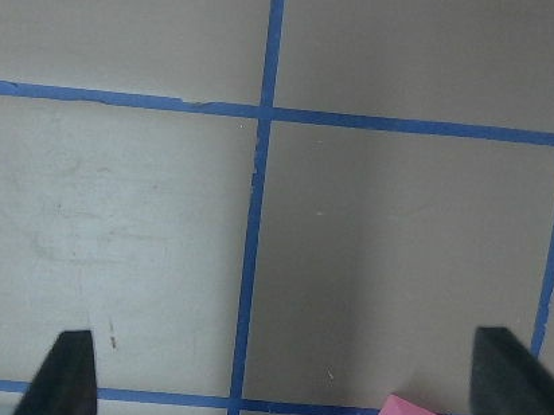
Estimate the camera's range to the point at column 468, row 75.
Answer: 47.8 centimetres
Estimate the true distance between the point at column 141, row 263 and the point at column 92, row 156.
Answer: 9.1 centimetres
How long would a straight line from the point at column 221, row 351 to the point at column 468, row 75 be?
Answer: 28.5 centimetres
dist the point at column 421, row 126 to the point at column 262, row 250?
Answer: 15.3 centimetres
